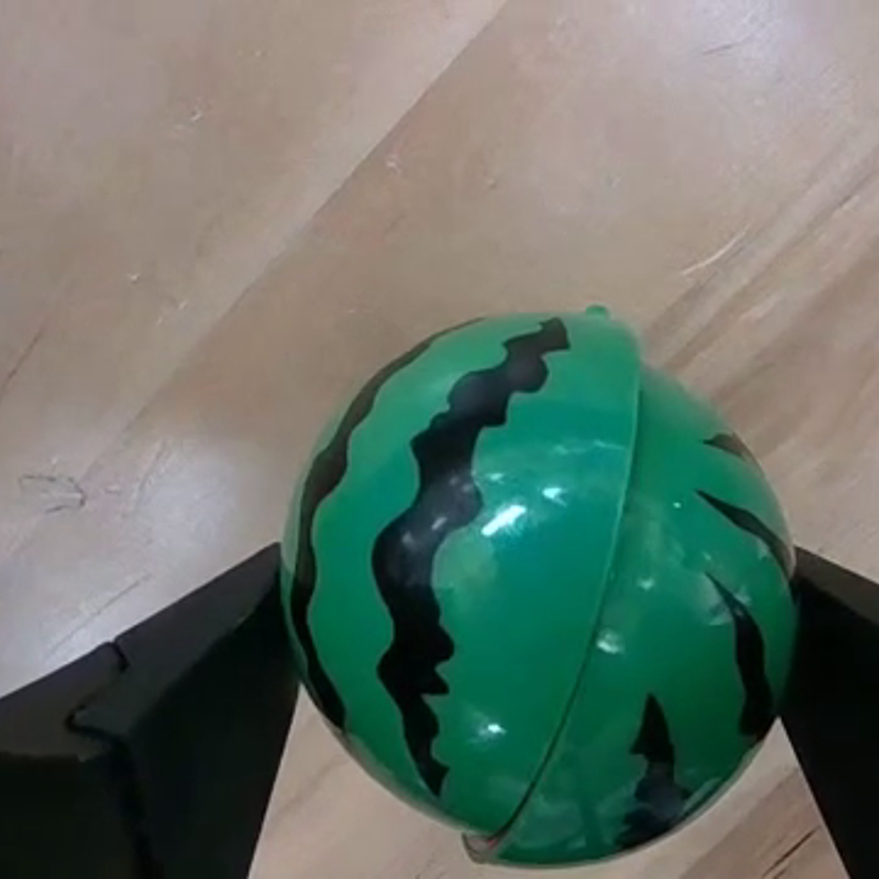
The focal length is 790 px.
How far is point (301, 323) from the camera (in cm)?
11.4
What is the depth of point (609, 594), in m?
0.074
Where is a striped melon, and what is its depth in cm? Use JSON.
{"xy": [538, 587], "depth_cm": 7.3}
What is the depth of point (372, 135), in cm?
10.5
